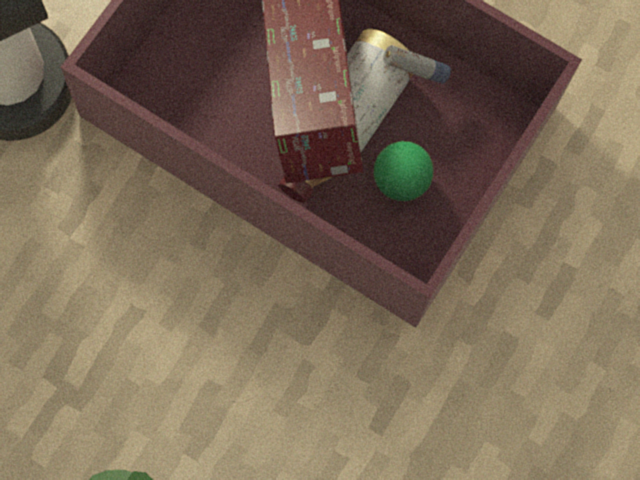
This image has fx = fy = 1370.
The depth of the ball at (x=403, y=171) is 1.25 metres.
The camera sees point (x=629, y=229) at a depth of 1.30 metres.
The box at (x=311, y=89) sits 1.19 metres from the camera.
The estimated depth of the battery at (x=416, y=64) from the camera is 1.27 metres.
From the lens, point (x=252, y=62) is about 1.33 metres away.
From where the picture was taken, point (x=322, y=379) is about 1.25 metres away.
